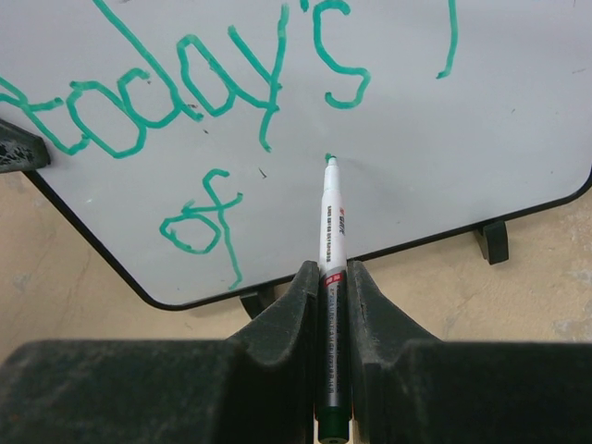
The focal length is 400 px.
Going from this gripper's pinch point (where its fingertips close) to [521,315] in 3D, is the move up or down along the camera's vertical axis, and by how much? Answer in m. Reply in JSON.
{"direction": "down", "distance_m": 0.044}

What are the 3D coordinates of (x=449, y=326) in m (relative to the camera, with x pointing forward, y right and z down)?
(0.257, 0.102, 0.070)

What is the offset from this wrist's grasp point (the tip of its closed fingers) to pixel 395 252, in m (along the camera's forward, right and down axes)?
(0.110, 0.051, 0.003)

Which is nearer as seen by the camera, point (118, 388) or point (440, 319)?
point (118, 388)

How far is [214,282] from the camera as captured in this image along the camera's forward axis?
0.267 metres

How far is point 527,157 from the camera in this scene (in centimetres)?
21.6

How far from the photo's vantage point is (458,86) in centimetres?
18.9

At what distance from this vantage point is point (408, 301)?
26.8 cm

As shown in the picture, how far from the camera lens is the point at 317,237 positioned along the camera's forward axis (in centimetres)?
24.7

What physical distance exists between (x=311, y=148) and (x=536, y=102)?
4.68 inches

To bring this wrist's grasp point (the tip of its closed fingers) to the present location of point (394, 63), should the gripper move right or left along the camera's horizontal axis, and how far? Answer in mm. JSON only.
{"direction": "right", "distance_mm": 31}

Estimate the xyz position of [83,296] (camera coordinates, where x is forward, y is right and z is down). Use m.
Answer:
(0.328, -0.163, 0.058)

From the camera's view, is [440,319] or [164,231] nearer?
[164,231]

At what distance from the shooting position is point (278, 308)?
0.099 m

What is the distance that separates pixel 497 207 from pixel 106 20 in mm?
222

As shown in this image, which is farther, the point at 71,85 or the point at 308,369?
the point at 71,85

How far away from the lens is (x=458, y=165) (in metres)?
0.217

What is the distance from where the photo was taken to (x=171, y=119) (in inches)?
7.69

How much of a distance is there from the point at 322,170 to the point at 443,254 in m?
0.115

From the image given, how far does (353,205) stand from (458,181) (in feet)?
0.204

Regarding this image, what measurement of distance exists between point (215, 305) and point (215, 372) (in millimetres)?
276

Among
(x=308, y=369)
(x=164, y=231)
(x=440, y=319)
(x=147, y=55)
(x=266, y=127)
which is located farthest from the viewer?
(x=440, y=319)

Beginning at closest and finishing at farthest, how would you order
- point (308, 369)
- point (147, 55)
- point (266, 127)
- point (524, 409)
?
point (524, 409), point (308, 369), point (147, 55), point (266, 127)

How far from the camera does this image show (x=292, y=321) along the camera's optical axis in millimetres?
89

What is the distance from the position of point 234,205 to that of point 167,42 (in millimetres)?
88

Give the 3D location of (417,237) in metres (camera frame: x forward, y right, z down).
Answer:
(0.249, 0.078, 0.010)

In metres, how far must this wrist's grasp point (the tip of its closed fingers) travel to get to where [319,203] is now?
0.087
